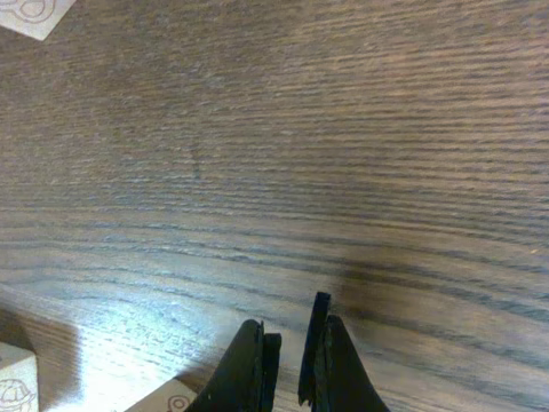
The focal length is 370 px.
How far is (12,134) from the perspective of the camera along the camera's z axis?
0.525ft

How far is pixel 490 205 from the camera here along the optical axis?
0.089 metres

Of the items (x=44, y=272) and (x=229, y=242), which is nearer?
(x=229, y=242)

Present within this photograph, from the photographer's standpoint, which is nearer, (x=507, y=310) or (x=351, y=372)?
(x=351, y=372)

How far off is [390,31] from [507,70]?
0.095 feet

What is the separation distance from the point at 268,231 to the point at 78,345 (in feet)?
0.329

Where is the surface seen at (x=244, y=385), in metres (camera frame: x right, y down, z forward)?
(-0.005, 0.029, 0.060)

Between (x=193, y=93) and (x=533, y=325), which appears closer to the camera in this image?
(x=533, y=325)

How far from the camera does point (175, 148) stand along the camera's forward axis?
125mm

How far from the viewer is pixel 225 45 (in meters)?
0.114

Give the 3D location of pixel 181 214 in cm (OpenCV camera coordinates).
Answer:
(-3.2, 0.3, 12.5)

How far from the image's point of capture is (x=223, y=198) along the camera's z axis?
118 millimetres

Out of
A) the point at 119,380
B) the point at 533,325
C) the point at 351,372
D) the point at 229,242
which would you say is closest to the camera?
the point at 351,372

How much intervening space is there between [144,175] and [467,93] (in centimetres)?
10.2

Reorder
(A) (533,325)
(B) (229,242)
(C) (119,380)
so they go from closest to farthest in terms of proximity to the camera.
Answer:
(A) (533,325) < (B) (229,242) < (C) (119,380)

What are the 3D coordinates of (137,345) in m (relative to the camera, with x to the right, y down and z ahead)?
(-0.051, 0.052, 0.137)

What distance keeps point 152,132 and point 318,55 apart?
6.2 centimetres

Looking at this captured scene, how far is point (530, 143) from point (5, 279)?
20.7 centimetres

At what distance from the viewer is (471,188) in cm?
9.0

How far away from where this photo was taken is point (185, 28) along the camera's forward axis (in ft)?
0.394

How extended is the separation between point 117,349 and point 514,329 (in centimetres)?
13.2

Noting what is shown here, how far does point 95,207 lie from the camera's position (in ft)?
0.465

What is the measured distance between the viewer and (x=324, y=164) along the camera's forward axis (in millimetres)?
104
